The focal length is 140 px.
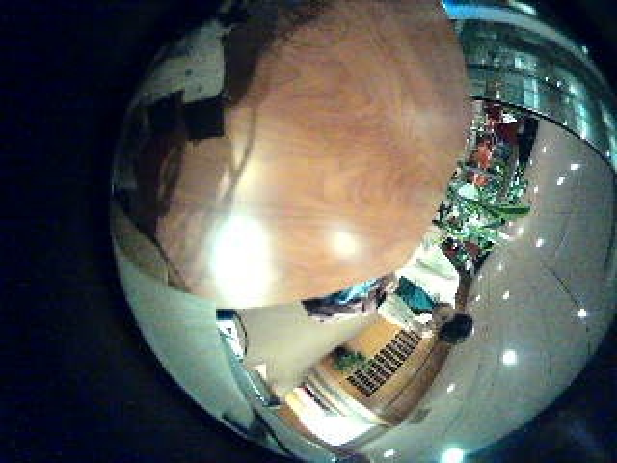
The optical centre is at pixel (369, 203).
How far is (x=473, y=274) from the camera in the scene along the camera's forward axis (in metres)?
5.57

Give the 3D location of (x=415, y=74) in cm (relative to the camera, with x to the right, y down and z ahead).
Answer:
(6.1, -17.3, 14.7)

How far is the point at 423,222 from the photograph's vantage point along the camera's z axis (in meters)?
0.39

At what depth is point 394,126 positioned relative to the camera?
0.529 feet

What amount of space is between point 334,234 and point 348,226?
20mm

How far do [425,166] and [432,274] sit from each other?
0.70 m

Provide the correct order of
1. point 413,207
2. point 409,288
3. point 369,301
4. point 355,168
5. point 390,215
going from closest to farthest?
point 355,168 < point 390,215 < point 413,207 < point 369,301 < point 409,288

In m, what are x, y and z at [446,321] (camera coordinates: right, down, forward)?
(0.390, 0.599, 0.551)

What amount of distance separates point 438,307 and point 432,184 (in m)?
0.76

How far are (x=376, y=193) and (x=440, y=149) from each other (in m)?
0.20

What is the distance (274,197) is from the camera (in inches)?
3.94

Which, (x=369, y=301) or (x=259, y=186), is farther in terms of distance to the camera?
(x=369, y=301)

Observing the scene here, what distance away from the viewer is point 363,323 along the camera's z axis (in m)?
3.21

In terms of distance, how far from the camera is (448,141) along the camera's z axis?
0.30 meters

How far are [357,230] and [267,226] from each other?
112mm

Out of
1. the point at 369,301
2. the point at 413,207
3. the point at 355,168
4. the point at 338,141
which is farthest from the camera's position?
the point at 369,301

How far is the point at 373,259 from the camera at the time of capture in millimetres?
258

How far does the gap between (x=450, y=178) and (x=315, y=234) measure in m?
0.43

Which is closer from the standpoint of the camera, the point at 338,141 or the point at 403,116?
the point at 338,141

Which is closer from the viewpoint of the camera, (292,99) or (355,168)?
(292,99)

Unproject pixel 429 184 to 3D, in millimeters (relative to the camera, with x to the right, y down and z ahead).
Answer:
(131, -43, 305)

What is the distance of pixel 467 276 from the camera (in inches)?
229.26

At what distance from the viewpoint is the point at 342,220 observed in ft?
0.54
